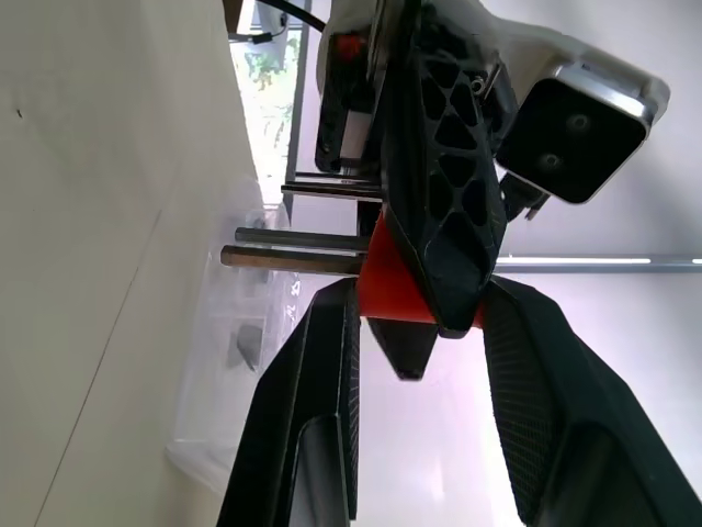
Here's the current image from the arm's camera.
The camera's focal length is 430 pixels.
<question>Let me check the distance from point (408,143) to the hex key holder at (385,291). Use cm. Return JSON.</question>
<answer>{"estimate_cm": 3.4}</answer>
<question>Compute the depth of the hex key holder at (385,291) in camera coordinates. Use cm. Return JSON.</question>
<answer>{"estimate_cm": 9.4}</answer>
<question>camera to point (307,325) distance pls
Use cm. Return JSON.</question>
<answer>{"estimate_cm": 7.7}</answer>
